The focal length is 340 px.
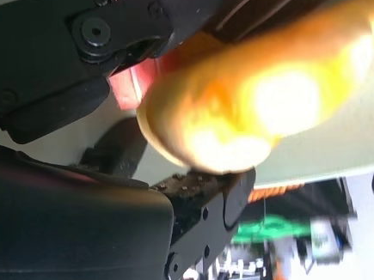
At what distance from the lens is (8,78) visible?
0.063 metres

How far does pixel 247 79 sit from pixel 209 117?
0.63 inches

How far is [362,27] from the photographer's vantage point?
112 mm

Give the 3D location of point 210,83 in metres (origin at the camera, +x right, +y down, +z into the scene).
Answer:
(0.007, -0.018, 0.102)

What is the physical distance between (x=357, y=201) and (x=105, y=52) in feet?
8.679

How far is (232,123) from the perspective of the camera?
0.333ft

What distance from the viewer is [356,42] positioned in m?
0.110

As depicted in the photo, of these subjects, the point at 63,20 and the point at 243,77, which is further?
the point at 243,77

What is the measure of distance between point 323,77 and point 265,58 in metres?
0.019

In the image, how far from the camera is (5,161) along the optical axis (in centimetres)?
5.3

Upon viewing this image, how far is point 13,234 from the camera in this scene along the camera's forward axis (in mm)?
51

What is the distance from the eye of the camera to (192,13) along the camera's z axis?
0.304ft

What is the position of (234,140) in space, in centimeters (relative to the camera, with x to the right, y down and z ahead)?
(1.4, 0.0, 10.3)

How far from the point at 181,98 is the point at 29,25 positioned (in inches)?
1.97

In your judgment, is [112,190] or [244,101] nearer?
[112,190]

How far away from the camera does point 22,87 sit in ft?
0.213

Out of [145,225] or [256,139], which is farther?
[256,139]

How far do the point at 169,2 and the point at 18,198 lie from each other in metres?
0.062

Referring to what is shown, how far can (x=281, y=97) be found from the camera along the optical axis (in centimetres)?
9.9

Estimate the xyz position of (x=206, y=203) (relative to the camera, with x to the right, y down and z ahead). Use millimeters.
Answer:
(6, 18, 99)

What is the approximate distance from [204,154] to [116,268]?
0.051 metres
